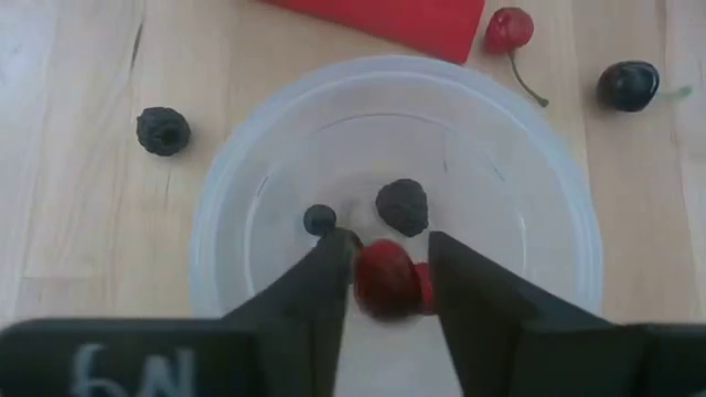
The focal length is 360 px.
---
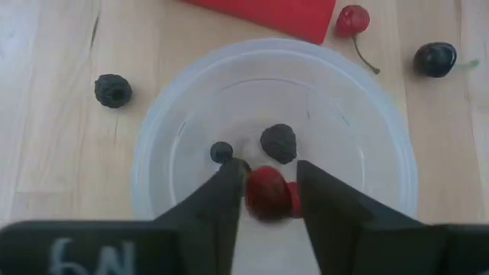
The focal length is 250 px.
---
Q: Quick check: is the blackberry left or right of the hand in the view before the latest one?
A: left
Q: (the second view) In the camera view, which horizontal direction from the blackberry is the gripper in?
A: right
